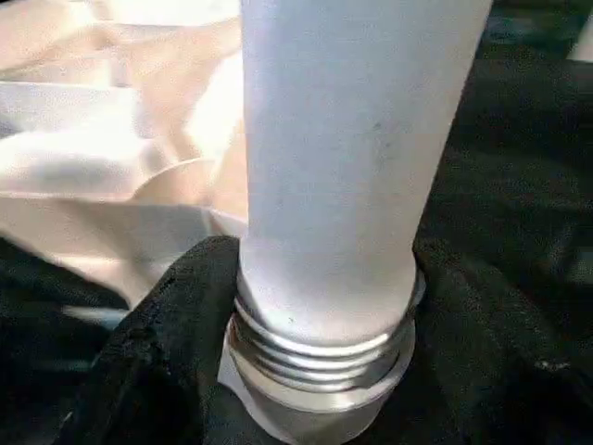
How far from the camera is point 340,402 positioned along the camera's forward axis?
87 mm

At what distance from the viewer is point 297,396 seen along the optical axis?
0.292 ft

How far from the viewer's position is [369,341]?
0.276ft

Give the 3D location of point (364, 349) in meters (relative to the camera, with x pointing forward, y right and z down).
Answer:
(0.084, 0.016, 0.028)

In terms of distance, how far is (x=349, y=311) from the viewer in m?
0.08

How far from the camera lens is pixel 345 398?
0.288 ft

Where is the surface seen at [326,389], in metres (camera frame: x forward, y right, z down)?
(0.088, 0.008, 0.039)

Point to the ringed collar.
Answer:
(320, 357)

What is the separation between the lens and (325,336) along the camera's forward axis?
0.08m

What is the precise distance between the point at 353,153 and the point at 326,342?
4.5cm

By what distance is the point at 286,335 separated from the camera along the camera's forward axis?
0.09 meters

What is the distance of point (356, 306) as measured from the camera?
83mm

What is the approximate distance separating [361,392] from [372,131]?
0.212 ft
